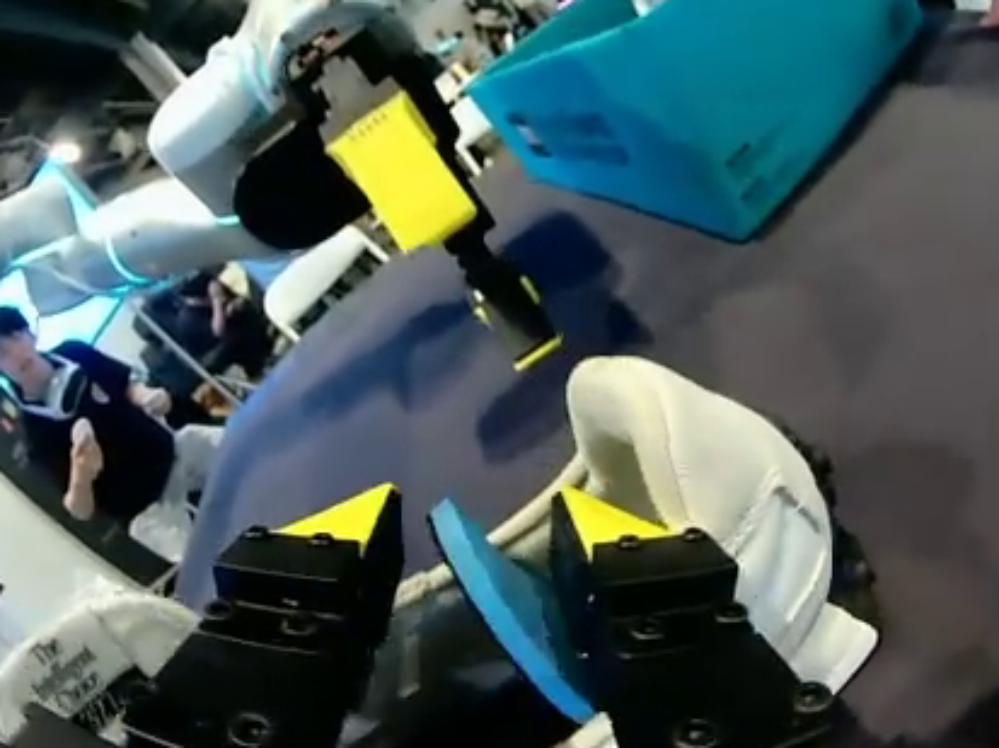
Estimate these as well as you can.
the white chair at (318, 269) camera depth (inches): 69
